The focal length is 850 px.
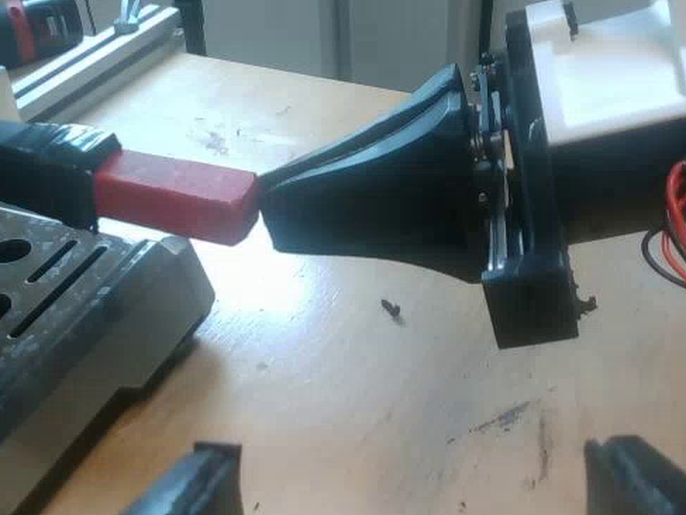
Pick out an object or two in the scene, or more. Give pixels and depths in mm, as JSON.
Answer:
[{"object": "pale wall", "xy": [279, 7], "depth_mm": 1368}]

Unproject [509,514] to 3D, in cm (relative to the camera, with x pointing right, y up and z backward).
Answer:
(6.8, -10.6, -34.3)

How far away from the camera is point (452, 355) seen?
42.4cm

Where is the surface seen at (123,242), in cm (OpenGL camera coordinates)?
(-10.2, 0.7, -40.7)

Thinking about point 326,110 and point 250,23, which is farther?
point 250,23

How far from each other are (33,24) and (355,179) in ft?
1.809

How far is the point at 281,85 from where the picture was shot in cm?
68.7

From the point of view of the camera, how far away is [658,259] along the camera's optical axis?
0.487 m

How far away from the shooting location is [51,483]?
0.362m

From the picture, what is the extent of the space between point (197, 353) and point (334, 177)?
7.97 inches

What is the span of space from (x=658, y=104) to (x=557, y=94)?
0.027 metres

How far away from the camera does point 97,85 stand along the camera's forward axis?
66.6 centimetres

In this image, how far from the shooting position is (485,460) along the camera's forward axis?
367mm

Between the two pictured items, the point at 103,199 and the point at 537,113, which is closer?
the point at 537,113

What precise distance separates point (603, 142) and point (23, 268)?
0.901ft

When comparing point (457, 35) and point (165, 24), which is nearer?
point (165, 24)

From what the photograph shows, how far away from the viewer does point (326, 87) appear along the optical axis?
0.681m

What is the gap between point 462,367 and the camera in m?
0.416
